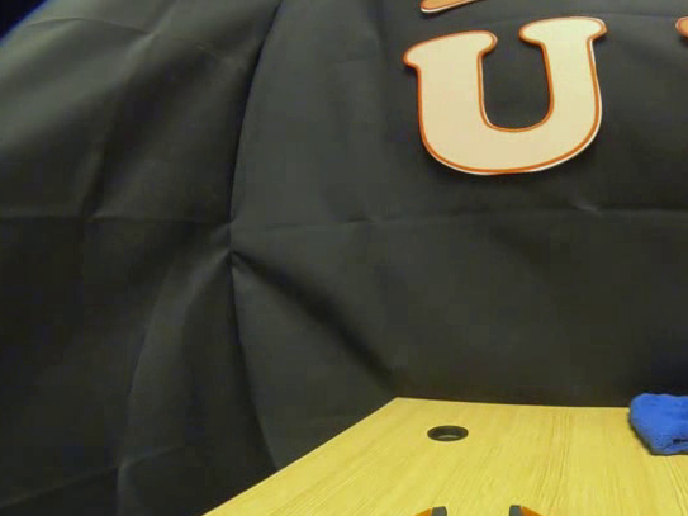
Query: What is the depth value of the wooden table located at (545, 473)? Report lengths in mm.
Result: 338 mm.
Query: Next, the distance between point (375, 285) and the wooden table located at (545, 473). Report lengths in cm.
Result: 42.9 cm.
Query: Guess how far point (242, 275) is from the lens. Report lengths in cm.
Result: 72.6 cm.
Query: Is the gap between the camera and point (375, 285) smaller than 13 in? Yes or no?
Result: No.
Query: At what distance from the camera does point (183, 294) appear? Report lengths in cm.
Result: 62.8 cm.
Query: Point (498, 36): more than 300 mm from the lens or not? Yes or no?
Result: Yes.
